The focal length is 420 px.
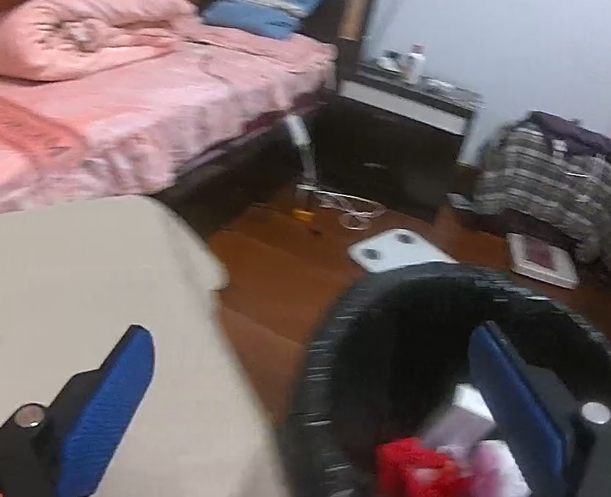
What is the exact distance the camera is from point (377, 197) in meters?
1.58

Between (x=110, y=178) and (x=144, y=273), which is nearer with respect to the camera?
(x=144, y=273)

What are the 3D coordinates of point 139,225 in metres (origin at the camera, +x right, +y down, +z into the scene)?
(-0.170, -0.021, 0.407)

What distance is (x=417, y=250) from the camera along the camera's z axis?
1364mm

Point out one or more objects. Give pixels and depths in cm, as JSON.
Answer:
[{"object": "bin", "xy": [380, 292], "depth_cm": 35.2}, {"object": "table", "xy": [38, 264], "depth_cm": 32.6}, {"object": "red glove", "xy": [421, 483], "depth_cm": 34.3}]

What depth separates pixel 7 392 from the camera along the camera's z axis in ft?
0.74

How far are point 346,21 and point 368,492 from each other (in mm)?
1757

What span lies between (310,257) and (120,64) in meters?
0.80

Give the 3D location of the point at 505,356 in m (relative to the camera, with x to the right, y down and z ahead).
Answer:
(0.050, 0.028, 0.094)

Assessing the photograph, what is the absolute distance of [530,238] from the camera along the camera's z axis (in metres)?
1.50

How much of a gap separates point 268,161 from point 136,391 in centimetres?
130.4

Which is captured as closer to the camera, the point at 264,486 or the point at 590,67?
the point at 264,486

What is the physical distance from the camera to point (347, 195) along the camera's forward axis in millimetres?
1612

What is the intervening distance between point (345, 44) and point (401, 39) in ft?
0.80

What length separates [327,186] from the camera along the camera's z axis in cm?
162.9

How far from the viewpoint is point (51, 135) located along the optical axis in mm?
668

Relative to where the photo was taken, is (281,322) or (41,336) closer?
(41,336)

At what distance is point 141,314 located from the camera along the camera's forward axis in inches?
12.48
